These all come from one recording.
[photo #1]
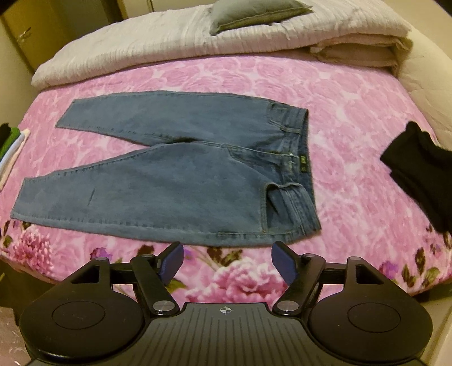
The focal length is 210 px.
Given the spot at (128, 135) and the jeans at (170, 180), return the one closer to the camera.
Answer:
the jeans at (170, 180)
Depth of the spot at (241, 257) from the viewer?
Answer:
~15.3 inches
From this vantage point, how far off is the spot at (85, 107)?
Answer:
~25.9 inches
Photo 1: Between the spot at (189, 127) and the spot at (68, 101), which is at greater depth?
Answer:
the spot at (68, 101)
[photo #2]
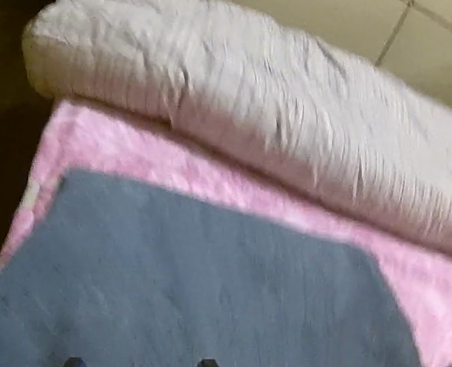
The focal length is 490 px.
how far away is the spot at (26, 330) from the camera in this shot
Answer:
~7.4 inches
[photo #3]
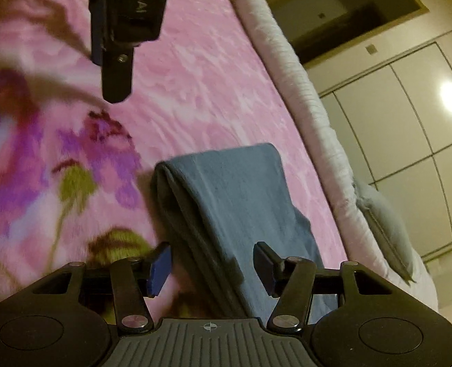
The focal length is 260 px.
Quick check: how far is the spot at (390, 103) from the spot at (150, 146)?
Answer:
~88.9 inches
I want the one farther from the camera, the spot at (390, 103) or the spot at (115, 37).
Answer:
the spot at (390, 103)
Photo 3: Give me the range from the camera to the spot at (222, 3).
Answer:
~32.4 inches
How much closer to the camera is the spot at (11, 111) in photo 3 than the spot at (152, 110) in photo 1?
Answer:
19.7 inches
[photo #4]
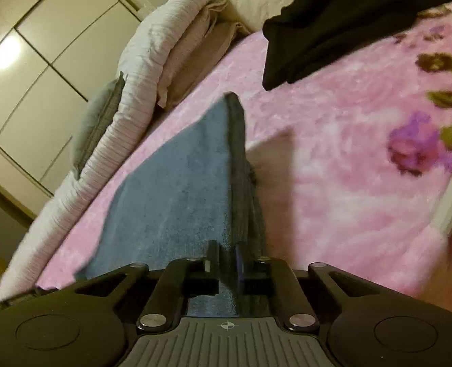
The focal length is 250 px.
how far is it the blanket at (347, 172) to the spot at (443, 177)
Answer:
~3.2 inches
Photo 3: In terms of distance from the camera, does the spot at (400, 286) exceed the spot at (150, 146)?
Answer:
yes
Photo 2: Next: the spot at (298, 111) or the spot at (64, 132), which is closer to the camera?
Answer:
the spot at (64, 132)
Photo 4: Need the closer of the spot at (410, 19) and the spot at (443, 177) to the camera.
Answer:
the spot at (443, 177)
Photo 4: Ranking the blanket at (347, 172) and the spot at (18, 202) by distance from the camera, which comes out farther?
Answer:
the spot at (18, 202)
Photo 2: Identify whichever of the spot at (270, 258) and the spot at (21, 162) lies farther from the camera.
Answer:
the spot at (21, 162)
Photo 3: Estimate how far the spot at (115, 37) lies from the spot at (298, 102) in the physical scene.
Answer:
~32.7 inches
